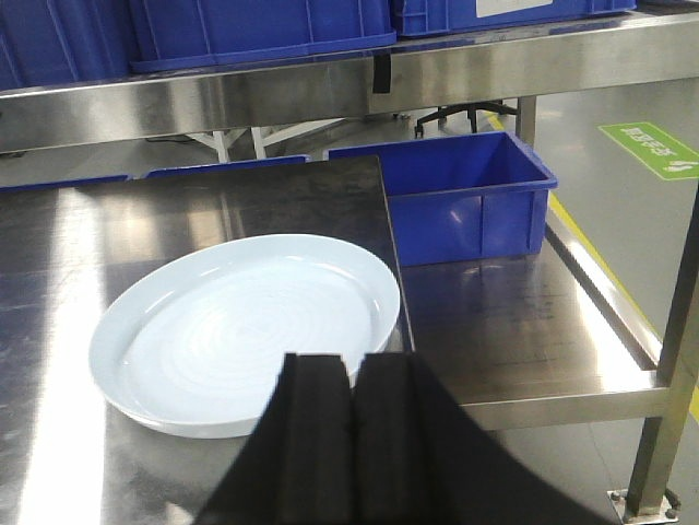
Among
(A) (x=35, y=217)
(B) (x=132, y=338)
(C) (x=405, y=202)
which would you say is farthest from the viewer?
(C) (x=405, y=202)

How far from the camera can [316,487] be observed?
78 millimetres

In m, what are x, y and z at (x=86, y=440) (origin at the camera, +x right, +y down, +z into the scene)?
(-0.134, 0.100, 0.280)

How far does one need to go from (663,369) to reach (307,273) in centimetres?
65.3

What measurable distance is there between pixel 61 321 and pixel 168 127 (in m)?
0.27

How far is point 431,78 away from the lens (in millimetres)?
565

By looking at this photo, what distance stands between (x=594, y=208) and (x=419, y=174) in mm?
1231

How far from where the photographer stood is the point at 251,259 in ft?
1.33

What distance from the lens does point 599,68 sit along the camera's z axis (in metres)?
0.56

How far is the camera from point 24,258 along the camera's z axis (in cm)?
46.9

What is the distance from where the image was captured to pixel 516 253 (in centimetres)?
120.6

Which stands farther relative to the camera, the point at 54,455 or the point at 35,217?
the point at 35,217

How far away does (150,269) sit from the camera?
432 millimetres

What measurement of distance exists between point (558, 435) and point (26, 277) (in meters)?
1.12

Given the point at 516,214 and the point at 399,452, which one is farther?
the point at 516,214

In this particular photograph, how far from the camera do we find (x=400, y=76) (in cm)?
56.5

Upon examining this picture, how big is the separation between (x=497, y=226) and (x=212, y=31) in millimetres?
737

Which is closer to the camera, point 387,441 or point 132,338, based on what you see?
point 387,441

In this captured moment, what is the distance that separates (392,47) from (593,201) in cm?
194.3

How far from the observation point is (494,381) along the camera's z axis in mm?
859

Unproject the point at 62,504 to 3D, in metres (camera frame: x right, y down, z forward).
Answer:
(-0.130, 0.118, 0.248)

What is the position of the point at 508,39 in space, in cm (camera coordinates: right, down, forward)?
(15.8, -20.4, 54.7)

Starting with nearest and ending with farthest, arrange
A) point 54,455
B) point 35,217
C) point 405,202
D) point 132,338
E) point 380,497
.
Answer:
point 380,497
point 54,455
point 132,338
point 35,217
point 405,202
